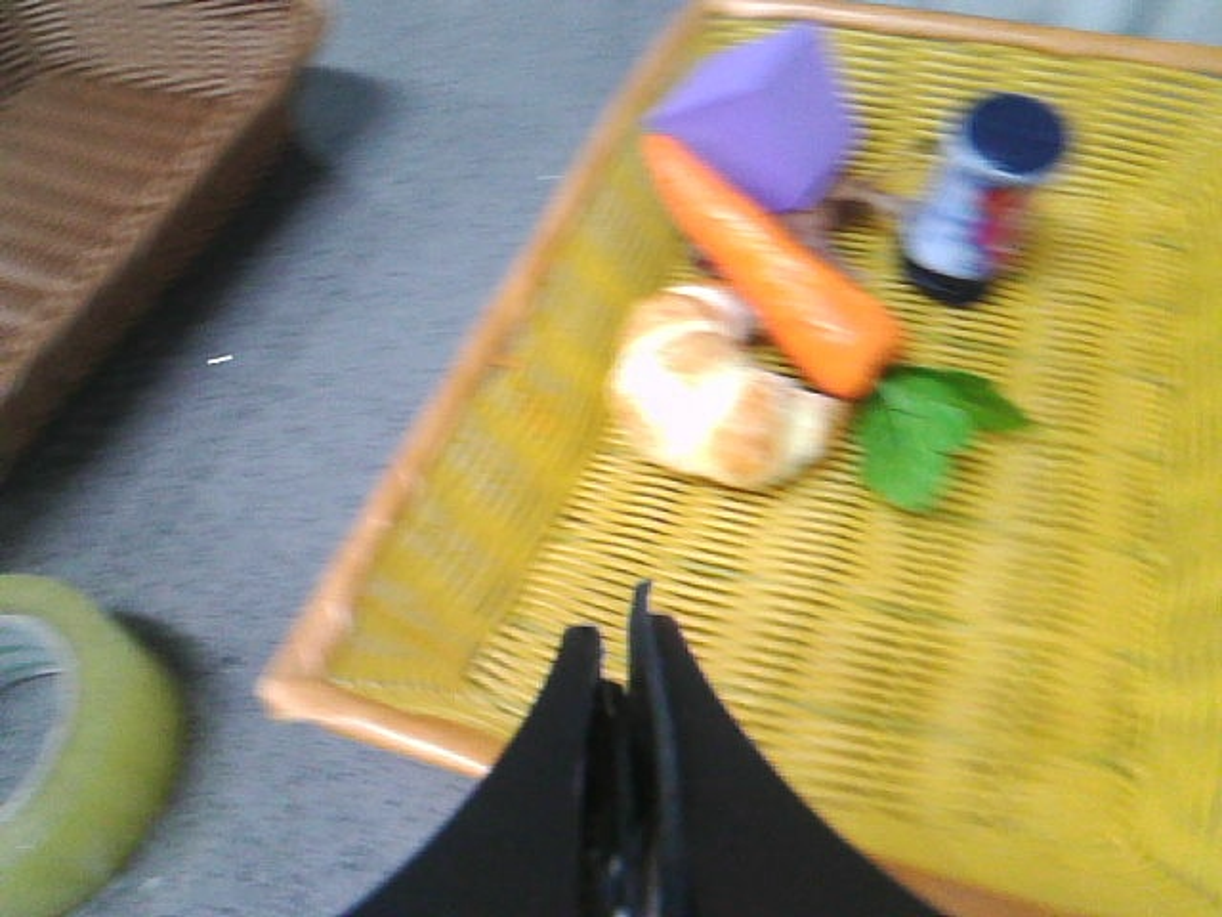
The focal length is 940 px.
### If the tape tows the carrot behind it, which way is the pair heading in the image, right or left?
left

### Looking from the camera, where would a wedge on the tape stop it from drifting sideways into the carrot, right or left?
right

